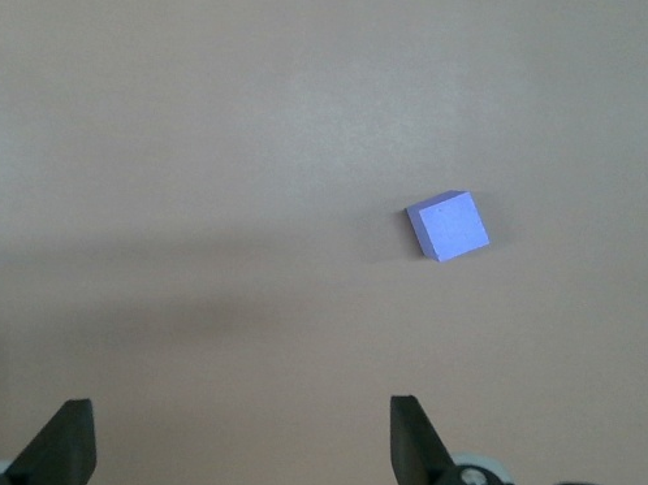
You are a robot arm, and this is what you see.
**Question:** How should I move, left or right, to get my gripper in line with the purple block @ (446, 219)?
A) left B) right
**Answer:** B) right

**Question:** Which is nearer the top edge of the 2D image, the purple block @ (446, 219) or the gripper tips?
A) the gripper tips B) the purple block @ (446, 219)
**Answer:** B) the purple block @ (446, 219)

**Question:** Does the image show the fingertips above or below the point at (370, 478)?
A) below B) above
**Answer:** B) above

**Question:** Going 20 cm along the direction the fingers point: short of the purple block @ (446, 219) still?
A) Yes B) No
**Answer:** A) Yes

